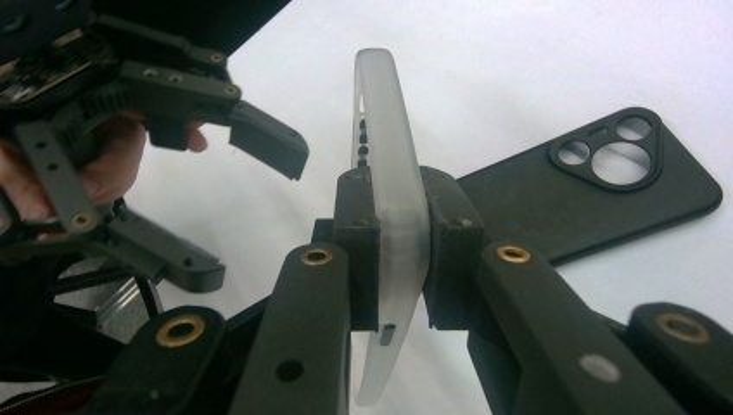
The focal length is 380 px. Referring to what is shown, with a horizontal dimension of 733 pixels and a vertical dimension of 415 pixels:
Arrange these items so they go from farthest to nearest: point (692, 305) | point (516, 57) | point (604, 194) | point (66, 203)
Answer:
1. point (516, 57)
2. point (604, 194)
3. point (692, 305)
4. point (66, 203)

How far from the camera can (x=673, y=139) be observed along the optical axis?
212 mm

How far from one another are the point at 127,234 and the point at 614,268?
232 millimetres

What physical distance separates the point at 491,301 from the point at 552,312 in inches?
0.49

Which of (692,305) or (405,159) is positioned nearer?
(405,159)

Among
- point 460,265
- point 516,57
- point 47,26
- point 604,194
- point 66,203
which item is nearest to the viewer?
point 460,265

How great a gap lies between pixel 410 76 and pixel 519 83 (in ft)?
0.308

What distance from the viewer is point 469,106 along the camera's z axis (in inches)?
11.48

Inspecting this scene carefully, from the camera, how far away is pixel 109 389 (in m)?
0.050

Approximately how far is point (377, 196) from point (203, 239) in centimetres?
29.7

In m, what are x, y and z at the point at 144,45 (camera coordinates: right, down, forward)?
(-0.101, -0.074, 0.171)

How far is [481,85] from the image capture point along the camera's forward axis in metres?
0.296

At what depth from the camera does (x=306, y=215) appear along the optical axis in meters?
0.308

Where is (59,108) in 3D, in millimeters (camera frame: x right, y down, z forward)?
(-123, -40, 149)

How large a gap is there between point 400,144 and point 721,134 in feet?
0.725

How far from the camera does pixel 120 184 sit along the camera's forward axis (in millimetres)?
176

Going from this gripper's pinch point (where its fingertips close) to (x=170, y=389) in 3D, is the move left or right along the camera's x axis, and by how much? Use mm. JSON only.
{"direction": "left", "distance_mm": 35}

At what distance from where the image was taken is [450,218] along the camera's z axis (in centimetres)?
8.3

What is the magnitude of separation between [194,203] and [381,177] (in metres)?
0.328

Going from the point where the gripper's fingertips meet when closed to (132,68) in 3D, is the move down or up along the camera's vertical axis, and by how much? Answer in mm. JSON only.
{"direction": "up", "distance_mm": 68}

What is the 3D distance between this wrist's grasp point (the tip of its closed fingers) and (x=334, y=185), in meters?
0.203

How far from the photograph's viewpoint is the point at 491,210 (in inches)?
9.29

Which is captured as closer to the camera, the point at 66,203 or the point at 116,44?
the point at 66,203

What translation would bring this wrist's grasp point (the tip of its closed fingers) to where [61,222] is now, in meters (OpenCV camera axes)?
(-0.111, -0.002, 0.013)

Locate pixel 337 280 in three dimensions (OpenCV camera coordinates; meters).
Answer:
(-0.005, 0.014, 0.069)

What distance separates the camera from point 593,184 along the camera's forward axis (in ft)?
0.711

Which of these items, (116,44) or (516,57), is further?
(516,57)
